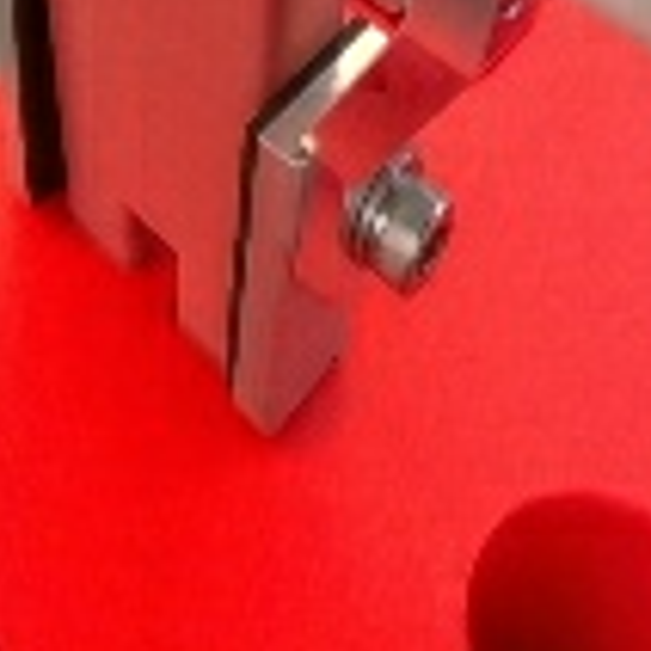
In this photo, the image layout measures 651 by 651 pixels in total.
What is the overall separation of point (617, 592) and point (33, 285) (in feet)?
0.316

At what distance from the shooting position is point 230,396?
0.473ft

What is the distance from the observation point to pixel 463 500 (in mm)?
142

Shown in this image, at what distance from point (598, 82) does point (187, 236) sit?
8.6 cm

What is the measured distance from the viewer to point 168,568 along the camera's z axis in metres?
0.129

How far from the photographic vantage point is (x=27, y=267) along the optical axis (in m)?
0.151

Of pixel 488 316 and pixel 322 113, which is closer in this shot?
pixel 322 113

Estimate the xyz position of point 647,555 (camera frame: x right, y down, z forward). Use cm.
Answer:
(4.5, 2.5, 14.8)

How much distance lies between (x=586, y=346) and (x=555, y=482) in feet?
0.068

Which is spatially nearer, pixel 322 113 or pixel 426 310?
pixel 322 113

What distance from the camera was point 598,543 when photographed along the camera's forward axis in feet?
0.493

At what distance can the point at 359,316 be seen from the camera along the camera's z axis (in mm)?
155

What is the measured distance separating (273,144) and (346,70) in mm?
12

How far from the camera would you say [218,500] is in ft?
0.445

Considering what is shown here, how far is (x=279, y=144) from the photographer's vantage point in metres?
0.117

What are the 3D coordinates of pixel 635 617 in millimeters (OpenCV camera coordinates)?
(46, 33, 153)

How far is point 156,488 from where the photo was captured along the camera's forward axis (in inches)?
5.31

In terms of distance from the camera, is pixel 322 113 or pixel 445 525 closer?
pixel 322 113

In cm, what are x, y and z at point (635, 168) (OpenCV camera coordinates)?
(5.1, -1.9, 17.9)

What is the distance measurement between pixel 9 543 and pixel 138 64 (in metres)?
0.053
